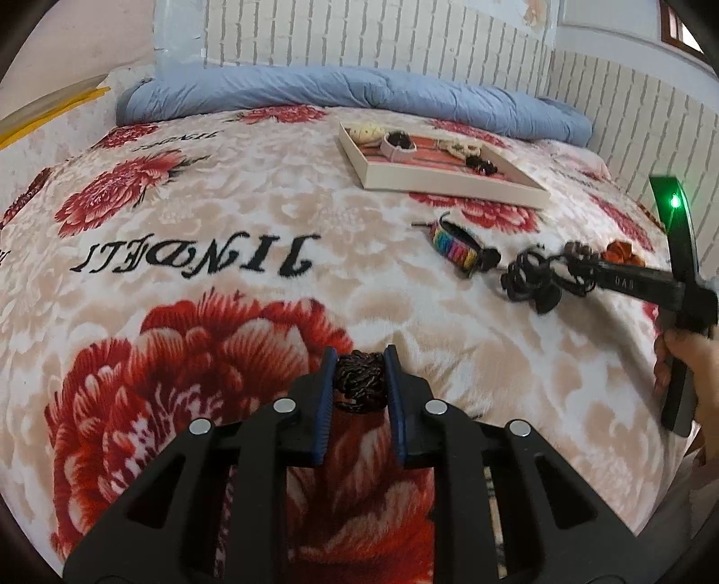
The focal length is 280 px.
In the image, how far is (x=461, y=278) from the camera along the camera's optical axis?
9.03 inches

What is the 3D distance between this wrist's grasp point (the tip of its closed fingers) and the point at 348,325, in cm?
4.7

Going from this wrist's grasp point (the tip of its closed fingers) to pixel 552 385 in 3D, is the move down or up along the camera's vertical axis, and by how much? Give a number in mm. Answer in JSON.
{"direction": "down", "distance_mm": 34}

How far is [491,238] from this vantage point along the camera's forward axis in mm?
286

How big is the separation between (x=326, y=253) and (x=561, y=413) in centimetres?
21.7

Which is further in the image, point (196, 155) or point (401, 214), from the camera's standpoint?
point (196, 155)

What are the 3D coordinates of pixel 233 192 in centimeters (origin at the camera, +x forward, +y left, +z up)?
(28.9, 14.7, 11.0)

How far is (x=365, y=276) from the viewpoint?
8.45 inches

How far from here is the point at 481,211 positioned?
0.333m

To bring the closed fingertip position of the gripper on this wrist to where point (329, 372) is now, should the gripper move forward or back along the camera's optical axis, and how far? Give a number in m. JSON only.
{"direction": "back", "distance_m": 0.035}

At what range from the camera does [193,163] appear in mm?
351

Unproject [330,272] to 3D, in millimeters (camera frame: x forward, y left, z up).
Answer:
(212, 22, 10)

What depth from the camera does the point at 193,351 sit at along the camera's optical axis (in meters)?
0.140

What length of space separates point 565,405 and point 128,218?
456mm

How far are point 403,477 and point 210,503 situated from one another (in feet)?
0.302

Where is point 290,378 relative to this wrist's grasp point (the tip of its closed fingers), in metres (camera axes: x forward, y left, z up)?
(0.011, 0.037, -0.015)

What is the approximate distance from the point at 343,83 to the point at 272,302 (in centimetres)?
86.3

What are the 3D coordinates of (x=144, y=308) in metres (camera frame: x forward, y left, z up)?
(0.157, 0.156, -0.016)

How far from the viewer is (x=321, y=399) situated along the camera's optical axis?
0.080 meters

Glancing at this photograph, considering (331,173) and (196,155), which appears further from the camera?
(196,155)

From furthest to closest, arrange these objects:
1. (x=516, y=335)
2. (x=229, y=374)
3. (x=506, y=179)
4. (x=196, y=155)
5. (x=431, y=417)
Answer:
(x=506, y=179) → (x=196, y=155) → (x=516, y=335) → (x=229, y=374) → (x=431, y=417)

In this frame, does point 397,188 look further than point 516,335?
Yes

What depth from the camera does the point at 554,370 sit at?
0.516 ft

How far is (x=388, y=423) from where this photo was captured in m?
0.128

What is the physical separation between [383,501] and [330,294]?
0.138 m

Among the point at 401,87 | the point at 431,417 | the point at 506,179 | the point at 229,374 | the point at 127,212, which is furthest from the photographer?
the point at 401,87

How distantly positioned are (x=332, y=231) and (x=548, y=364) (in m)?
0.213
